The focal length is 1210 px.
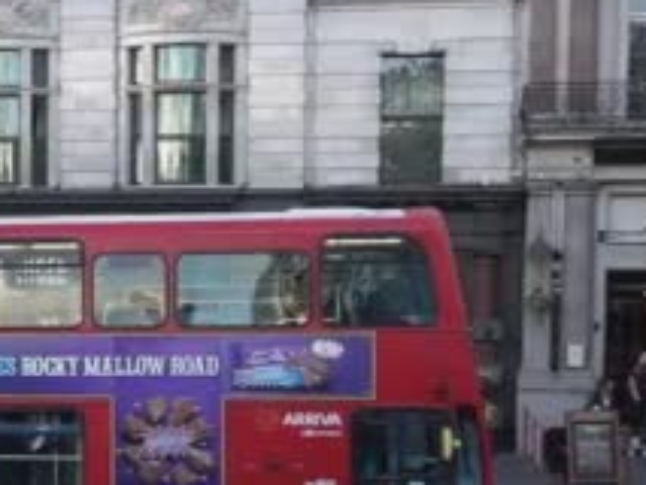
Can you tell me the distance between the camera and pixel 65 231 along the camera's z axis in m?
10.7

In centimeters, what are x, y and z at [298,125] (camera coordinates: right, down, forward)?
(-48, -210, 2241)

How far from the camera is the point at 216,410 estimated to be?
34.8 feet

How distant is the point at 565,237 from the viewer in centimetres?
2218

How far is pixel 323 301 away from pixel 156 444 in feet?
6.37

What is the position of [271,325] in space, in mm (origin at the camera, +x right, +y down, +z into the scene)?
(-452, 727, 10623)

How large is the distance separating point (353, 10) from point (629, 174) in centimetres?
556

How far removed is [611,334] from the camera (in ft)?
74.4

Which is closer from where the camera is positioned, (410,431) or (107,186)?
(410,431)

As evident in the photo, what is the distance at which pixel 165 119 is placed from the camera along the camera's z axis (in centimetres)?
2245

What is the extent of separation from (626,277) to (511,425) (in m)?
3.29

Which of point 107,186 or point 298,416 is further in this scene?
point 107,186

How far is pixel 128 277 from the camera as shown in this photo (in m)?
10.6

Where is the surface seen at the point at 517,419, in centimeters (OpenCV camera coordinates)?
(339, 318, 2231)

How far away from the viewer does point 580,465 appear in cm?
1911

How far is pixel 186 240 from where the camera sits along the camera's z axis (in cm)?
1065

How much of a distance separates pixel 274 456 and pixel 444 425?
58.3 inches

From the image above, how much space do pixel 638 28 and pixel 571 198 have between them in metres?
3.24

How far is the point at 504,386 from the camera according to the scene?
22653 millimetres

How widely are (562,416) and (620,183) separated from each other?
414 centimetres
